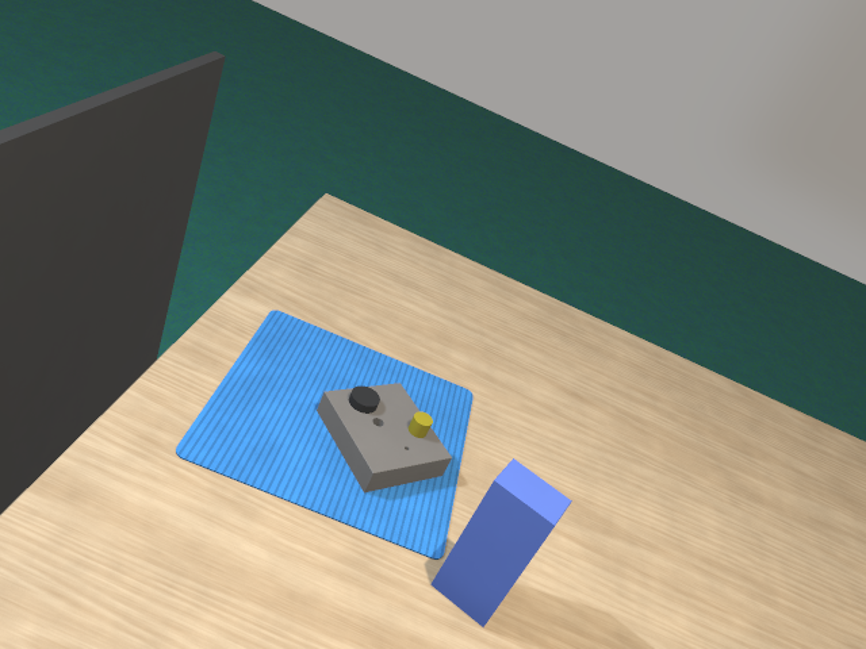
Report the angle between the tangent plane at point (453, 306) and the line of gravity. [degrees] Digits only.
90
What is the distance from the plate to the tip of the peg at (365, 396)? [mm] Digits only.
11
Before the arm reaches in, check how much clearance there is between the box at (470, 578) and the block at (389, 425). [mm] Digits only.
104
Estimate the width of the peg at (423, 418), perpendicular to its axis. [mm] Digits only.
23
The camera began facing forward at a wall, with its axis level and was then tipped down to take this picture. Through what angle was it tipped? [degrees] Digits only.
32
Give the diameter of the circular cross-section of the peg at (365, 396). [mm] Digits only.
35
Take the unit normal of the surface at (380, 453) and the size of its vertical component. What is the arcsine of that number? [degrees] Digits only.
90
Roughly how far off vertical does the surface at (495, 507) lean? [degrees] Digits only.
0
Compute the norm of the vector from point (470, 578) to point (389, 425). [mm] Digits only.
212
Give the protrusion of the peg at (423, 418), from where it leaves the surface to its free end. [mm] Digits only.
20
